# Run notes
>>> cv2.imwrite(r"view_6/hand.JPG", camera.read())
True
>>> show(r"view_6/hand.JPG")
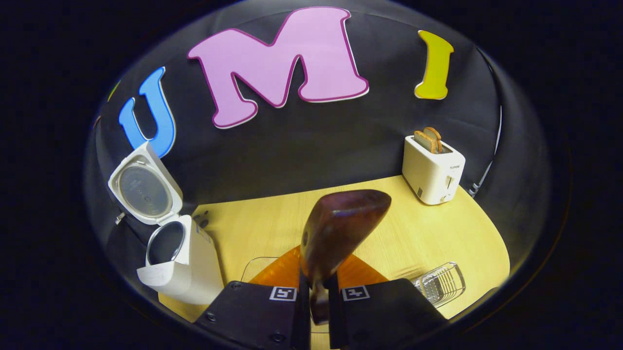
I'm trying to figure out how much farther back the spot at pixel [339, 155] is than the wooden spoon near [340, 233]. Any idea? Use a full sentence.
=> Compared with the wooden spoon near [340, 233], the spot at pixel [339, 155] is farther from the lens by 38.7cm.
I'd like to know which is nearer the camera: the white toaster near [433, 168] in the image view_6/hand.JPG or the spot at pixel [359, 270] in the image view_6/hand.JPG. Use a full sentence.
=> Between the white toaster near [433, 168] in the image view_6/hand.JPG and the spot at pixel [359, 270] in the image view_6/hand.JPG, the one that comes first in depth is the spot at pixel [359, 270] in the image view_6/hand.JPG.
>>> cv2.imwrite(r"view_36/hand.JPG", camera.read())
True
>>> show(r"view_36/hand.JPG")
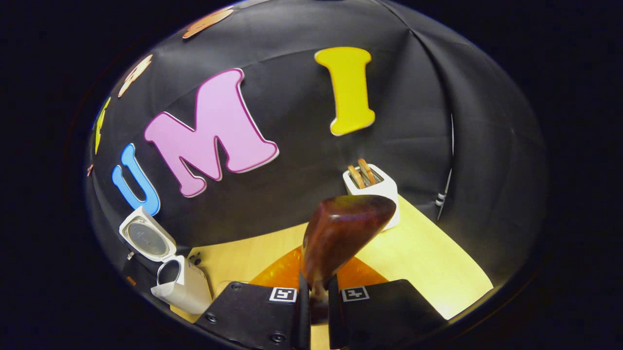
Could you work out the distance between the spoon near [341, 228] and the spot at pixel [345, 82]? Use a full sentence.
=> The real-world distance between the spoon near [341, 228] and the spot at pixel [345, 82] is approximately 43.7cm.
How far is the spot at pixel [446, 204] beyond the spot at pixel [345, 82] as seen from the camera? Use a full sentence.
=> The additional distance from the camera to the spot at pixel [446, 204], beyond the spot at pixel [345, 82], is 13.2cm.
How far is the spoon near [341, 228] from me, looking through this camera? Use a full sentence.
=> Along the camera's viewing axis, the spoon near [341, 228] is 5.9cm out.
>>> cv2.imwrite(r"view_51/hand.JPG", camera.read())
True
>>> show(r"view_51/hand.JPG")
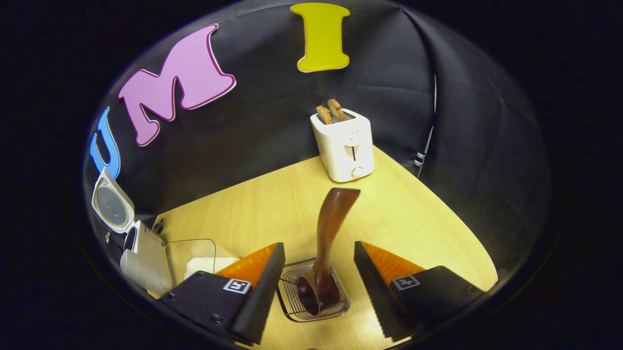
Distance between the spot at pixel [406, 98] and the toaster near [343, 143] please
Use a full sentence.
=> Taking depth into account, the spot at pixel [406, 98] and the toaster near [343, 143] are 32.7cm apart.
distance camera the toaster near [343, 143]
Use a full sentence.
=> The toaster near [343, 143] sits 32.5cm from the camera.
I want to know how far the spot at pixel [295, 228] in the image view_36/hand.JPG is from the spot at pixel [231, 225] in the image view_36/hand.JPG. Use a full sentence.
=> Measured in 3D, the distance from the spot at pixel [295, 228] in the image view_36/hand.JPG to the spot at pixel [231, 225] in the image view_36/hand.JPG is 26.4cm.
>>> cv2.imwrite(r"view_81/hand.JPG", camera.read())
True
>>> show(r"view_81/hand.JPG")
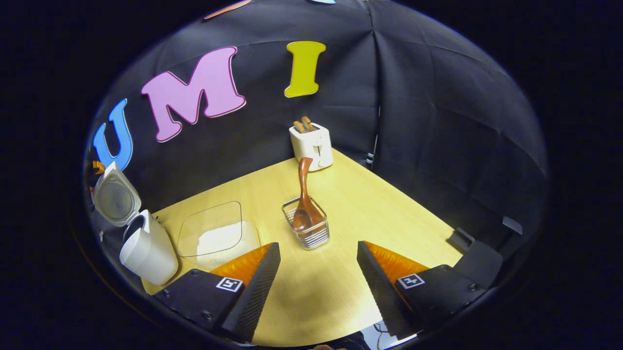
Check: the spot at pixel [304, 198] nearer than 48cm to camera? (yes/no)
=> Yes
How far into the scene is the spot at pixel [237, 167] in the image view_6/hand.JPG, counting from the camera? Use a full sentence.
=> Seen from the camera, the spot at pixel [237, 167] in the image view_6/hand.JPG lies at a depth of 43.4cm.
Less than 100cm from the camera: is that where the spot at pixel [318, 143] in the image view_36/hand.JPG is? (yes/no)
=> Yes
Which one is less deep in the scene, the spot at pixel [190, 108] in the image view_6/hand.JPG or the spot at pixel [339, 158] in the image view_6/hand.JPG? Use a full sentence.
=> Comparing how far the spot at pixel [190, 108] in the image view_6/hand.JPG and the spot at pixel [339, 158] in the image view_6/hand.JPG are from the camera, the nearer is the spot at pixel [190, 108] in the image view_6/hand.JPG.
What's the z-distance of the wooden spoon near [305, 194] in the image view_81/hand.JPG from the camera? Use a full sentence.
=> The distance from the camera to the wooden spoon near [305, 194] in the image view_81/hand.JPG is 33.3cm.
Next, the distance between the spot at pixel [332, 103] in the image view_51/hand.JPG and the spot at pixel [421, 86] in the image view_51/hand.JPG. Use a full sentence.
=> From the spot at pixel [332, 103] in the image view_51/hand.JPG to the spot at pixel [421, 86] in the image view_51/hand.JPG it is 33.2cm.
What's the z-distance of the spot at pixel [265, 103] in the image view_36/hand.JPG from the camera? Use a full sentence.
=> Looking through the camera, the spot at pixel [265, 103] in the image view_36/hand.JPG is about 33.0cm away.
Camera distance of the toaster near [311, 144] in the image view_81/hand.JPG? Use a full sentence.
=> The distance from the camera to the toaster near [311, 144] in the image view_81/hand.JPG is 54.1cm.
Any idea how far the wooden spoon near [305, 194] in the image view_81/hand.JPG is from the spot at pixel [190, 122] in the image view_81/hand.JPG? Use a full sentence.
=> In the real scene, the wooden spoon near [305, 194] in the image view_81/hand.JPG and the spot at pixel [190, 122] in the image view_81/hand.JPG are separated by 48.2cm, point to point.
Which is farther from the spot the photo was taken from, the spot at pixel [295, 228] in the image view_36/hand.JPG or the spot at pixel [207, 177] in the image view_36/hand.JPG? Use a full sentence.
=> Of the spot at pixel [295, 228] in the image view_36/hand.JPG and the spot at pixel [207, 177] in the image view_36/hand.JPG, the one sitting further away is the spot at pixel [295, 228] in the image view_36/hand.JPG.
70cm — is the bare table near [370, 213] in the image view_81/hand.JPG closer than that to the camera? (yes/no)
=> Yes
